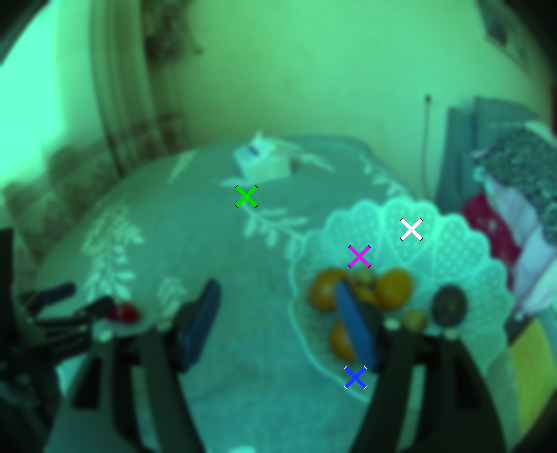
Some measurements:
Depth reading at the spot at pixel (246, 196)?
roughly 0.380 metres
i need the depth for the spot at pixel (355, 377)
roughly 0.115 metres
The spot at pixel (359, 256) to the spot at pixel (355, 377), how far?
roughly 0.137 metres
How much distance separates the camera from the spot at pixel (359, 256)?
roughly 0.225 metres
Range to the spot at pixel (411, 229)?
roughly 0.217 metres
